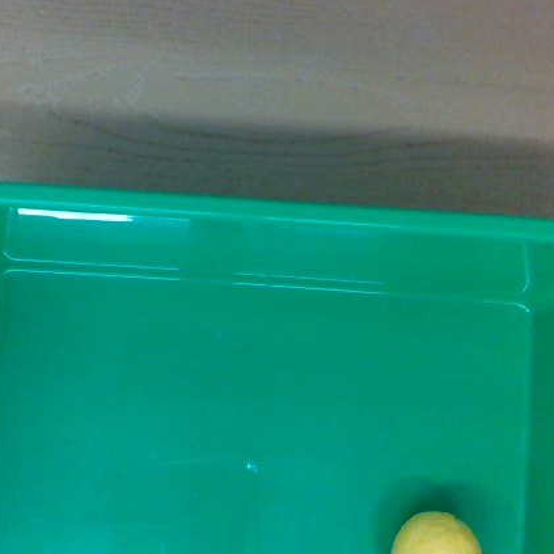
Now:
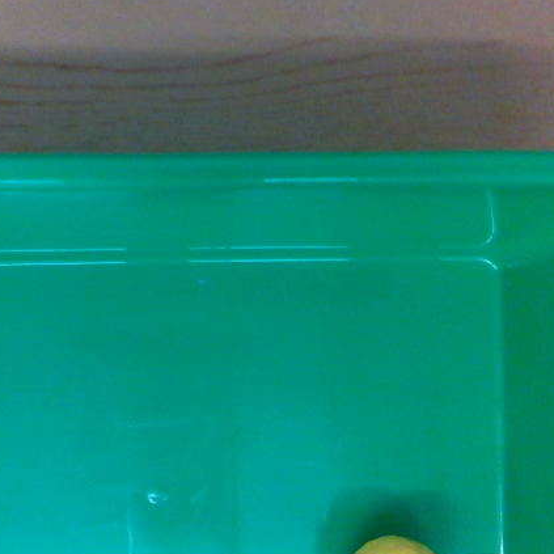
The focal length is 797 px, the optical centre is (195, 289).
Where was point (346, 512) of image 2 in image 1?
[398, 494]
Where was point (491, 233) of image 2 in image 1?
[526, 284]
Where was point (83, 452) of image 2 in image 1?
[197, 426]
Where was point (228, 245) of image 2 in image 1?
[322, 277]
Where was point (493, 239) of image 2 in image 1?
[527, 288]
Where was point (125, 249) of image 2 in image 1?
[242, 273]
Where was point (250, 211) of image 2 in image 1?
[348, 249]
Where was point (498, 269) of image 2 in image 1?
[530, 311]
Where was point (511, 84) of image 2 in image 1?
[548, 172]
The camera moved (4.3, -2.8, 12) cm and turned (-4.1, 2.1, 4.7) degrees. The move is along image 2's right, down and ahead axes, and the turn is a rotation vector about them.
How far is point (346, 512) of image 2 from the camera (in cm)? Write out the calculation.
In image 1: (398, 494)
Lens distortion: small
Corrected for the turn = (398, 494) rotated by (4.1, -2.1, -4.7) degrees = (378, 417)
Shift in y = 417 - 512 = -95 px
Pixels from centre = 417 - 289 = 128 px
Depth = (focal length * move down - pixels from centre * move ahead) / shift = (797 * (-2.8) - 128 * 12) / (-95) = (-2231.6 - 1536) / (-95) = -3767.6 / (-95) = 39.7 cm
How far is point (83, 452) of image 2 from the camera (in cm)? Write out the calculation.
In image 1: (197, 426)
Lens distortion: small
Corrected for the turn = (197, 426) rotated by (4.1, -2.1, -4.7) degrees = (177, 369)
Shift in x = 177 - 83 = 94 px
Pixels from centre = 177 - 195 = -18 px
Depth = (focal length * move right - pixels from centre * move ahead) / shift = (797 * 4.3 - (-18) * 12) / 94 = (3427.1 - (-216)) / 94 = 3643.1 / 94 = 38.8 cm
